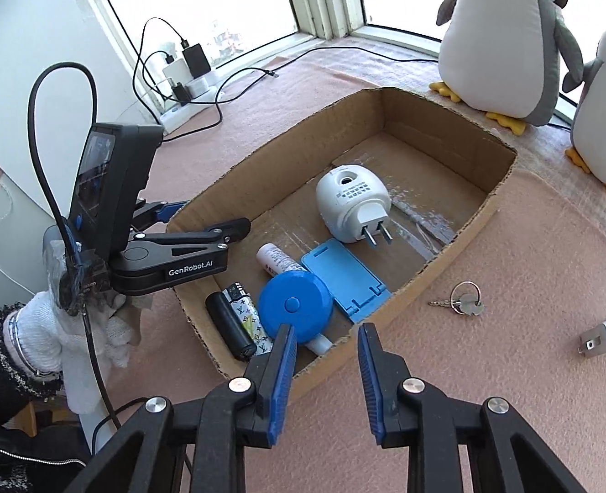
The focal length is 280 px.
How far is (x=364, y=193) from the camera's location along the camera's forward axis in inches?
7.41

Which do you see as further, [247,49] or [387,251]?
[247,49]

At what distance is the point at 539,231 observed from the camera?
19.1 centimetres

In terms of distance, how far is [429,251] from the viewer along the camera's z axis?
0.208 metres

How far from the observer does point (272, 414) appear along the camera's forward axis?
0.068 metres

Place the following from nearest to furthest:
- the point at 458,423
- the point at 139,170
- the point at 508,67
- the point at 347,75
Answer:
the point at 458,423 < the point at 139,170 < the point at 508,67 < the point at 347,75

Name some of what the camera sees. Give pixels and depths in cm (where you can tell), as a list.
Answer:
- cardboard box [467,234]
- blue round case [295,305]: 17.7 cm
- blue phone stand [348,278]: 20.9 cm
- patterned lighter [248,314]: 19.5 cm
- white tube [277,257]: 21.5 cm

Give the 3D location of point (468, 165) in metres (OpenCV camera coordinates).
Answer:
(0.152, -0.078, 0.222)

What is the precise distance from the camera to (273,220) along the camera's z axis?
26.6 centimetres

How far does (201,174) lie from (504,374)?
0.389 metres

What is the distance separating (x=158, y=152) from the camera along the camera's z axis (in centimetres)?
42.6

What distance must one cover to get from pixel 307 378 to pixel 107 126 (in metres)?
0.196

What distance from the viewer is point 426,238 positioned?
0.213 meters

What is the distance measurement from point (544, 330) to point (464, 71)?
0.313 metres

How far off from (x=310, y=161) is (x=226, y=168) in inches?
4.94

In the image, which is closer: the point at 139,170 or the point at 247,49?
the point at 139,170

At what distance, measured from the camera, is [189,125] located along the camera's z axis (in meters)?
0.443

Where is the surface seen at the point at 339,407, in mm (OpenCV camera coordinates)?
(24, 111, 172)
